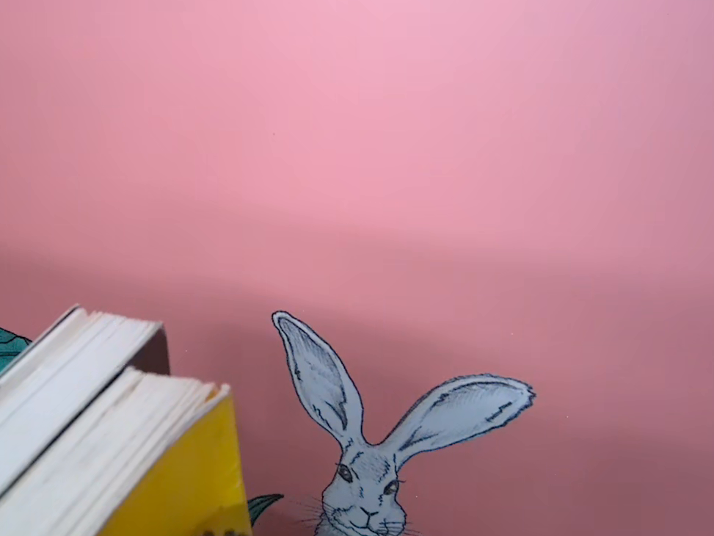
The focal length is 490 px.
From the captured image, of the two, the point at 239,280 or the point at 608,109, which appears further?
the point at 239,280

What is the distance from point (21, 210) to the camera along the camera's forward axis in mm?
353

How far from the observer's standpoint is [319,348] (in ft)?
1.18

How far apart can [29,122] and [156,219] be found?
0.12 metres

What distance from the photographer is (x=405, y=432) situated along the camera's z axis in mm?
373

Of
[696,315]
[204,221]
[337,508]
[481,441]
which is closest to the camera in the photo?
[696,315]

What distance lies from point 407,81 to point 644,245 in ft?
0.46

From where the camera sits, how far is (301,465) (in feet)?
1.34

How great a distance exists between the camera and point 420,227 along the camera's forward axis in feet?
1.03

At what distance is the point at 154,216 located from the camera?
13.26 inches

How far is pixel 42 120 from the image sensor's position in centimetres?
31.8

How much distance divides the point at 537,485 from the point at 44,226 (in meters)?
0.40

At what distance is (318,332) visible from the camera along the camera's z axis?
354mm

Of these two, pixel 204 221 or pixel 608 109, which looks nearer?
pixel 608 109

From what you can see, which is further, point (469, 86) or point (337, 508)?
point (337, 508)

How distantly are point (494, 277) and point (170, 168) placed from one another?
0.21 meters

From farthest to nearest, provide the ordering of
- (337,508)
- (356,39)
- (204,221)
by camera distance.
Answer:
(337,508) → (204,221) → (356,39)

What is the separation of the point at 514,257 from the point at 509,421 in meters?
0.11

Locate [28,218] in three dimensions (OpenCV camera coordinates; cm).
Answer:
(-26.8, -3.9, 35.6)

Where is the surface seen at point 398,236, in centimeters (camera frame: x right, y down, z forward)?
(2.1, -1.7, 31.7)

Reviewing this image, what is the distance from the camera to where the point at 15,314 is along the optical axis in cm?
40.3

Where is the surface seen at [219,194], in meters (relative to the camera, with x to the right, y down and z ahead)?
(-0.092, -0.046, 0.323)

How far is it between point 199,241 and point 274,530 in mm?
266
